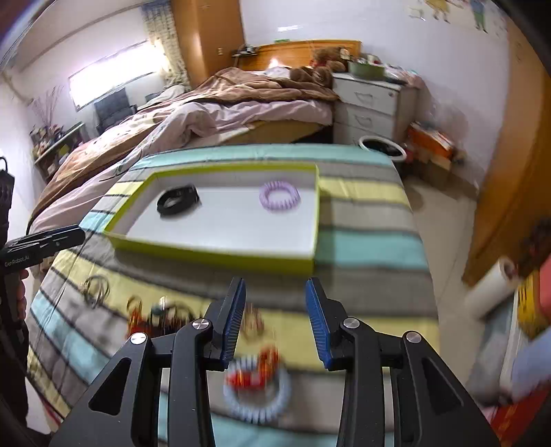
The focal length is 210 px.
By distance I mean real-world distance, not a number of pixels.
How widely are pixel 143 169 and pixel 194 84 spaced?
2.453 meters

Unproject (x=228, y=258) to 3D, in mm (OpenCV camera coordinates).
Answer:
(-42, 26, 192)

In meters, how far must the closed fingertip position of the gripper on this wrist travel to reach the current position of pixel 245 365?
0.075

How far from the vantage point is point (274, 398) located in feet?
0.406

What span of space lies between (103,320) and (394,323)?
1.004 feet

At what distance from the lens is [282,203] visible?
265 millimetres

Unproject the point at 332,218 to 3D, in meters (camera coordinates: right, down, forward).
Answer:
(0.069, -0.014, 0.243)

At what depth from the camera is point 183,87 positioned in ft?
6.769

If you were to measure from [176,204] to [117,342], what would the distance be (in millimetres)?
194

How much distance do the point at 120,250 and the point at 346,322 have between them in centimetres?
29.8

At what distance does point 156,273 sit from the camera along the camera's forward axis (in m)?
0.214

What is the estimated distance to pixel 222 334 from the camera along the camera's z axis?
0.072 metres

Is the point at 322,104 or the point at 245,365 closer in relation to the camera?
the point at 245,365

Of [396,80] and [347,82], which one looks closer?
[396,80]

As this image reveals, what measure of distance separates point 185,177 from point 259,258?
0.728 ft

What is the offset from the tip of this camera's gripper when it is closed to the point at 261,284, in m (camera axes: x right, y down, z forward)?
(-0.013, 0.014, 0.065)

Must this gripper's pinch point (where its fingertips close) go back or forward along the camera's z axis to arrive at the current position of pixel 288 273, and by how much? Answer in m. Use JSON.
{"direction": "forward", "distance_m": 0.066}

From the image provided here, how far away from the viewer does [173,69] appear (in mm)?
1902

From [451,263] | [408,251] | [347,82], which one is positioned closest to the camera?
[408,251]

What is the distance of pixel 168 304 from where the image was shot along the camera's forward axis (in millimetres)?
187

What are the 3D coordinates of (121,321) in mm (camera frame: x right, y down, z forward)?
(-167, 100, 172)

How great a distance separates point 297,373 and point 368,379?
0.112 meters

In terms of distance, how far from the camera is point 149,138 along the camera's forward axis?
626 mm

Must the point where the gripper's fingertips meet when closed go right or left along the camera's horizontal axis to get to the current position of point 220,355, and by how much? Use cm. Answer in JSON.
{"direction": "left", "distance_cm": 2.0}

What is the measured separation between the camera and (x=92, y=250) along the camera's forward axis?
249 mm

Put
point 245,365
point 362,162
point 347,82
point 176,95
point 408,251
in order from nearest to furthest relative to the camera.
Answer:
1. point 245,365
2. point 408,251
3. point 362,162
4. point 347,82
5. point 176,95

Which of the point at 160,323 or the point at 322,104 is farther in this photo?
the point at 322,104
